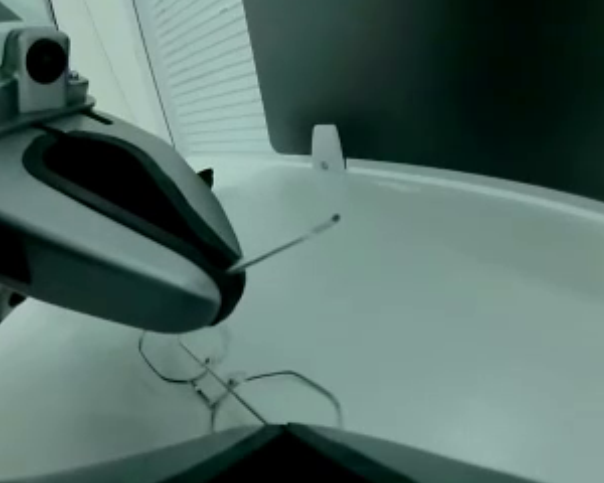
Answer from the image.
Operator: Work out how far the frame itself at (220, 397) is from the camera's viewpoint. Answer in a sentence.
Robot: The frame itself at (220, 397) sits 4.9 inches from the camera.
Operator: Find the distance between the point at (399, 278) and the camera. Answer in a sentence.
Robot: The range from the camera to the point at (399, 278) is 7.0 inches.
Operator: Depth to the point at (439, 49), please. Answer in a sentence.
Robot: The estimated depth of the point at (439, 49) from the camera is 9.1 inches.
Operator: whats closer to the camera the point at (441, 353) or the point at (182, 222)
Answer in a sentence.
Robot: Between the point at (182, 222) and the point at (441, 353), the nearer to the camera turns out to be the point at (182, 222).
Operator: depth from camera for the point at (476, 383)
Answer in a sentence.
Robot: The point at (476, 383) appears at a camera distance of 4.3 inches.
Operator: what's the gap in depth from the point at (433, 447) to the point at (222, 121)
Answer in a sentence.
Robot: Behind the point at (433, 447), at a greater camera distance, sits the point at (222, 121), by 16.3 inches.
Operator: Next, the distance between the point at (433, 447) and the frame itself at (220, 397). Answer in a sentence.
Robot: The straight-line distance between the point at (433, 447) and the frame itself at (220, 397) is 3.6 inches.
